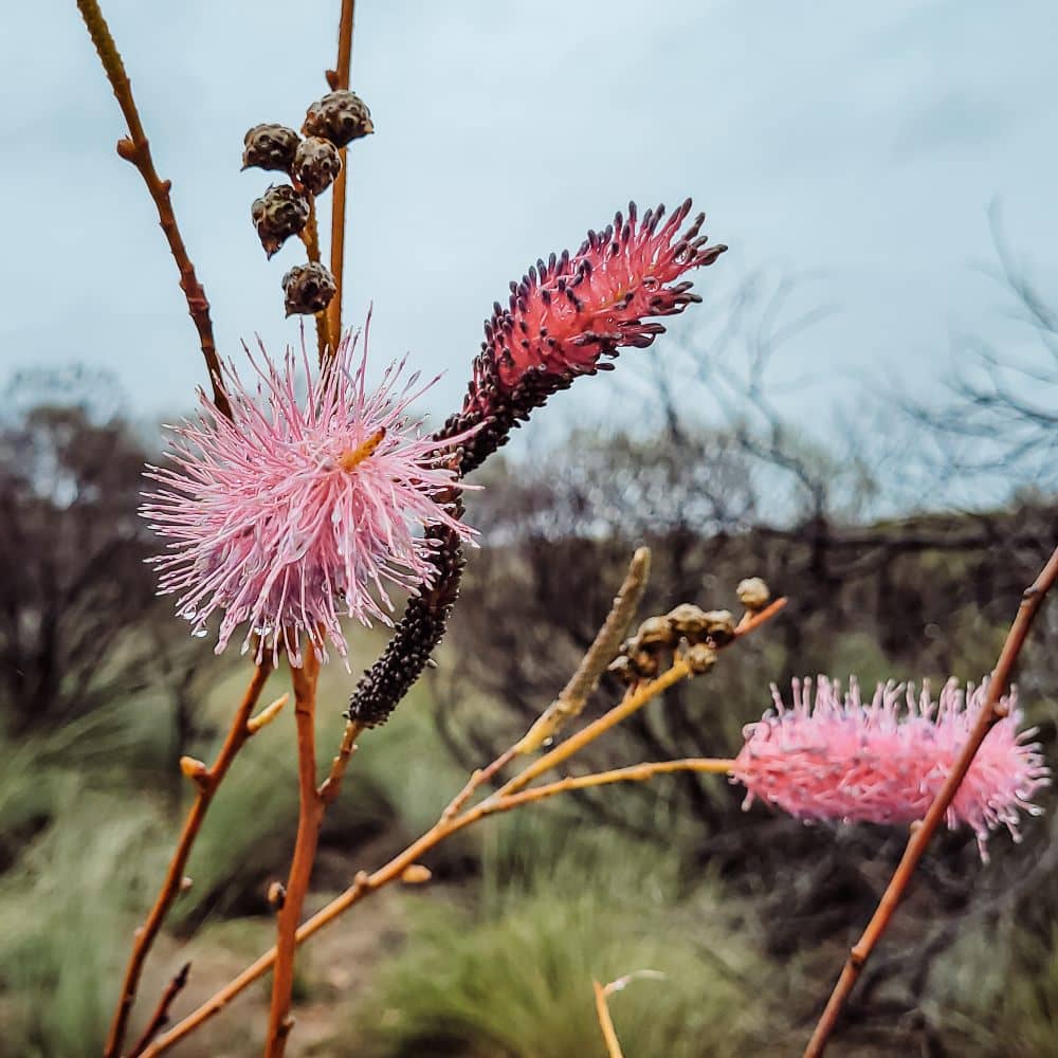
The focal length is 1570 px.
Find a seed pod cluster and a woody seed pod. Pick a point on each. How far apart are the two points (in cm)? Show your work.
Seed pod cluster: at (304, 184), depth ~ 15.3 cm
Woody seed pod: at (279, 216), depth ~ 15.1 cm
Offset across the image ~ 0.4 cm
Depth offset = 15.3 - 15.1 = 0.2 cm
Total distance = sqrt(offset across the image**2 + depth offset**2) = sqrt(0.4**2 + 0.2**2) = 0.4 cm
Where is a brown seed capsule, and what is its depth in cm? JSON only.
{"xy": [339, 117], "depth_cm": 15.8}
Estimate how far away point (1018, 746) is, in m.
0.226
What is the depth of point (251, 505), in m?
0.157
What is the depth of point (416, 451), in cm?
16.0
